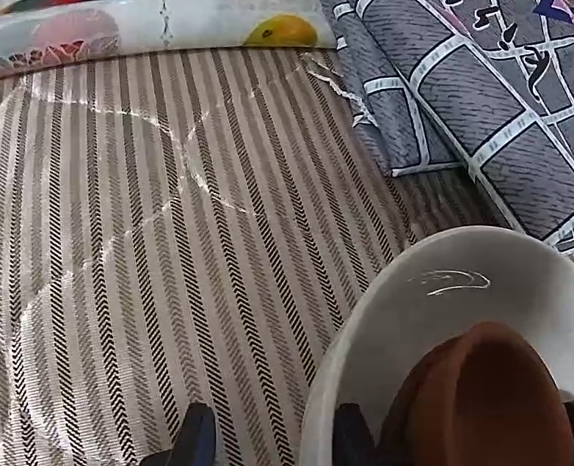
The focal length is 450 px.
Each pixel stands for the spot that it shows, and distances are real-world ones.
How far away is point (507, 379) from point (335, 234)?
0.088 m

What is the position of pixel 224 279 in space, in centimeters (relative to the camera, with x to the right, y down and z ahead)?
(-2.2, 1.6, 15.8)

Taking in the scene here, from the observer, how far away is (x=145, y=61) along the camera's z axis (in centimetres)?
20.9

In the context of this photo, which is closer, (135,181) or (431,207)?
(135,181)

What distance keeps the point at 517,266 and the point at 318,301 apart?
71 millimetres

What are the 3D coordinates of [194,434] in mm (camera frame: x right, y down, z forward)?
(-21, 45, 94)

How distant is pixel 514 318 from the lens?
0.135 m

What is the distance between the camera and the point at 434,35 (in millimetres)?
170

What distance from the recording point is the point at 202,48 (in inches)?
8.77

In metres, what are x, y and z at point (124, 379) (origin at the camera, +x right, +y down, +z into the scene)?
(-0.051, 0.045, 0.130)

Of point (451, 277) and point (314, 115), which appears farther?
point (314, 115)

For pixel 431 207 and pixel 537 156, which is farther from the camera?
pixel 431 207

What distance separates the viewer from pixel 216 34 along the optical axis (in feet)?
0.682

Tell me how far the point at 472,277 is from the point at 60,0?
267 mm

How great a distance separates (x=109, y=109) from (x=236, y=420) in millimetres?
143

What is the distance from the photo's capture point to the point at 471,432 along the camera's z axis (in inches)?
4.40

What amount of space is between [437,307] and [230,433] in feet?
0.242

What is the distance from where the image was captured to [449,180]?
216mm

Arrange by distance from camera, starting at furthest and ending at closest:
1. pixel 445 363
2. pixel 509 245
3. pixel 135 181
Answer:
1. pixel 135 181
2. pixel 509 245
3. pixel 445 363

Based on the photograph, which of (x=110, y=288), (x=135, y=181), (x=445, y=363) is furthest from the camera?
(x=135, y=181)

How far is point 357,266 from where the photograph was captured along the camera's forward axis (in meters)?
0.174

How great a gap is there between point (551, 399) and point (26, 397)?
0.167 metres

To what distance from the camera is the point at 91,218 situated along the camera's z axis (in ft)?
0.517
